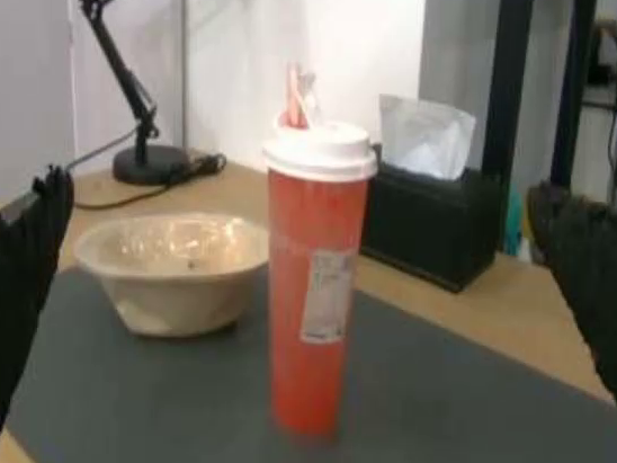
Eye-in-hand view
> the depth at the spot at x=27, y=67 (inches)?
About 49.0in.
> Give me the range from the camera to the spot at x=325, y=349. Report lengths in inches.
About 17.3in.
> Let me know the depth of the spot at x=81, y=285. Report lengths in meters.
About 0.640m.
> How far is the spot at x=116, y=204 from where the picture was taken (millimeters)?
About 861mm.
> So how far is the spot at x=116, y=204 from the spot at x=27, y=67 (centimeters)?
About 59.4cm.
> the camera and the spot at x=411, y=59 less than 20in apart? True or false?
False.
